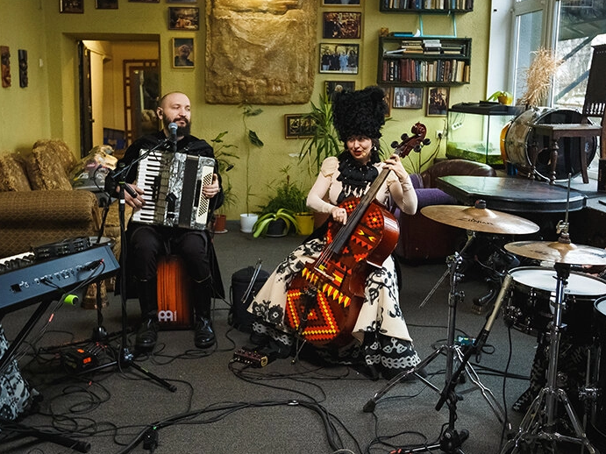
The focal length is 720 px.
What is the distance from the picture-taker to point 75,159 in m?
6.47

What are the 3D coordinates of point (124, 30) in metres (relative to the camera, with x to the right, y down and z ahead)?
(-1.77, -1.94, 7.18)

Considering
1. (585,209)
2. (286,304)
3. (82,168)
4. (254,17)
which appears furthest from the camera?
(254,17)

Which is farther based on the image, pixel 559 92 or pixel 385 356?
pixel 559 92

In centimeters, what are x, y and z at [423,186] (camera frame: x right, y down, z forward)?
(103, -35, 630)

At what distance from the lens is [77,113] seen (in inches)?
303

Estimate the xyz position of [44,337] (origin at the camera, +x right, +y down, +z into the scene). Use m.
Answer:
(-1.43, 0.61, 3.93)

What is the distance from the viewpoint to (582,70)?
19.7 ft

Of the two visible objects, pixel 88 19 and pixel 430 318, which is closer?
pixel 430 318

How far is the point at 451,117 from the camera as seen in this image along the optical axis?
745 centimetres

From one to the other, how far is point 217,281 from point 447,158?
363 centimetres

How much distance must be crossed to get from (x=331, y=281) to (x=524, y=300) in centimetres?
107

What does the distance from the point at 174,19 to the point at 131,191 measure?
3.88m

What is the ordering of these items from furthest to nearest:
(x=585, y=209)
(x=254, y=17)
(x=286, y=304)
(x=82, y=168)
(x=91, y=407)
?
1. (x=254, y=17)
2. (x=82, y=168)
3. (x=585, y=209)
4. (x=286, y=304)
5. (x=91, y=407)

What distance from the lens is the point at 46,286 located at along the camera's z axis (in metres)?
2.32

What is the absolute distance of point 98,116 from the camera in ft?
33.0

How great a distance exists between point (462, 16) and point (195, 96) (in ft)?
9.08

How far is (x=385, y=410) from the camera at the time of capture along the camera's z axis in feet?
10.1

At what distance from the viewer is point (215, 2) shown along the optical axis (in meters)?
7.08

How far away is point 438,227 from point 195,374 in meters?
2.87

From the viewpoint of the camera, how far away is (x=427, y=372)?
358 cm

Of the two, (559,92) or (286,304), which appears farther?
(559,92)

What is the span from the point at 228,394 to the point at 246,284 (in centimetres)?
104
